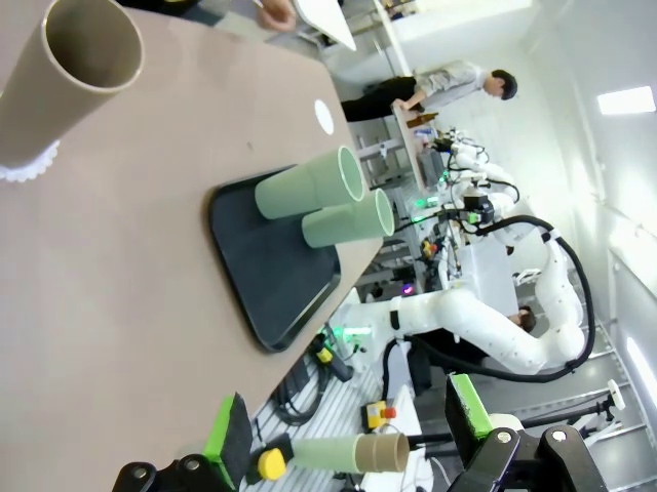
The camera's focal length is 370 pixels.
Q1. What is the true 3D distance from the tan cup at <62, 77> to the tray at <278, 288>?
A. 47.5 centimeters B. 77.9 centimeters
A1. A

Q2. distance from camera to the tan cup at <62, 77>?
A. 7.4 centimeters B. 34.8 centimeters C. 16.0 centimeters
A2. C

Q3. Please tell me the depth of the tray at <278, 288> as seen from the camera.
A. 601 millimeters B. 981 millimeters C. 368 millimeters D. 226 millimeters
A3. A

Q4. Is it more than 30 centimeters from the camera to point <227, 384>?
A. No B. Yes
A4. B

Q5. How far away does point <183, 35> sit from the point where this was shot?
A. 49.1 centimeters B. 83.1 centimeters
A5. A

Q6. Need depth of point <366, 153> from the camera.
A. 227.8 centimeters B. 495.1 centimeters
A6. A

